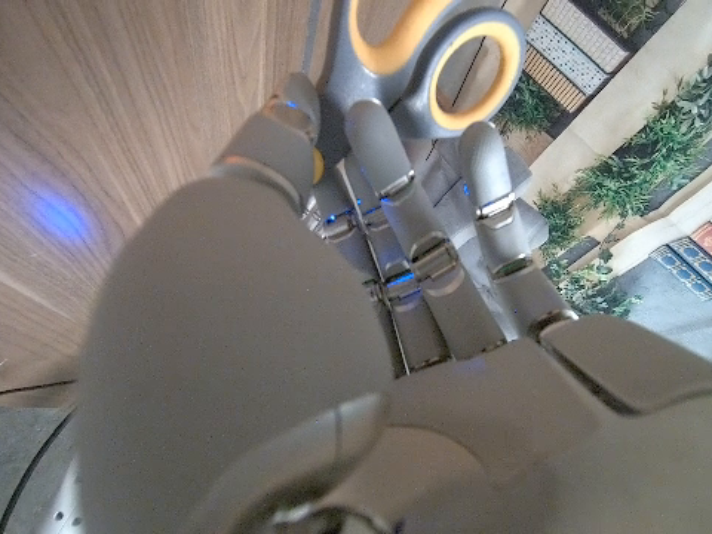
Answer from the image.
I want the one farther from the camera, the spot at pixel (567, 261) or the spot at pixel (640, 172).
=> spot at pixel (567, 261)
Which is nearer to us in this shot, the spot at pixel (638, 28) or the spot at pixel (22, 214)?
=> spot at pixel (22, 214)
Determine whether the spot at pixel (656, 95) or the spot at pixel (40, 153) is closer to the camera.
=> spot at pixel (40, 153)
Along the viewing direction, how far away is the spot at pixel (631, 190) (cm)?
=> 50.0
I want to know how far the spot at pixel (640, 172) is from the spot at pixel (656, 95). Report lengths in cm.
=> 10.3
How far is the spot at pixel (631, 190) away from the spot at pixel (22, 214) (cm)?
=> 73.5
